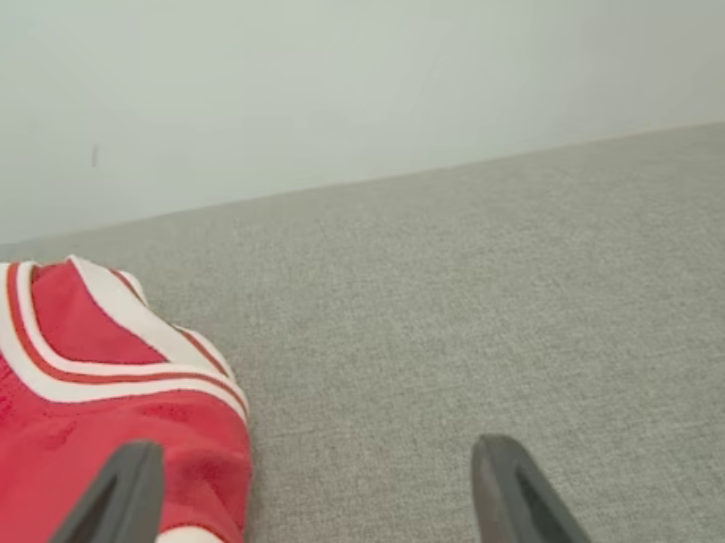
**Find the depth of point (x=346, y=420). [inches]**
about 9.9 in

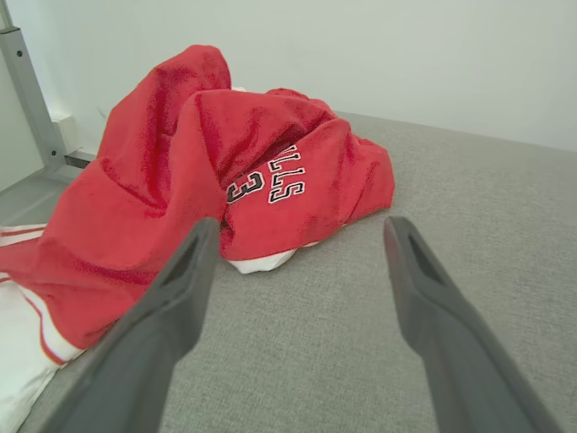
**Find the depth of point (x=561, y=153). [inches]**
about 17.5 in

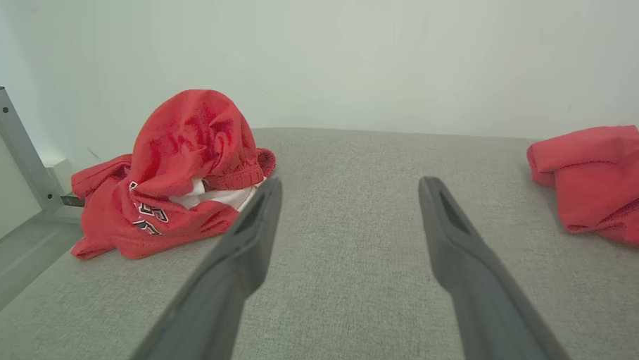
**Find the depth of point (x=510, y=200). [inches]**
about 12.3 in

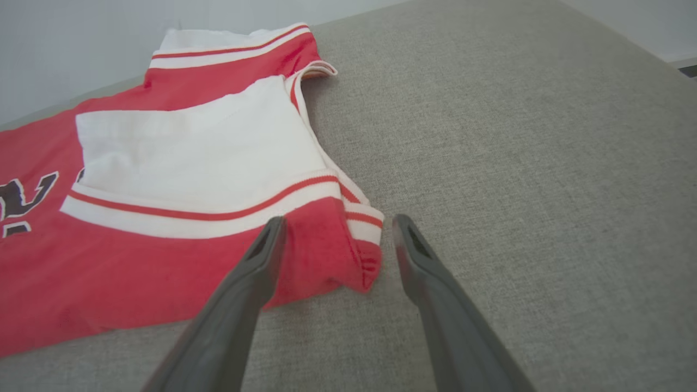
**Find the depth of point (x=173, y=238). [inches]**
about 5.3 in

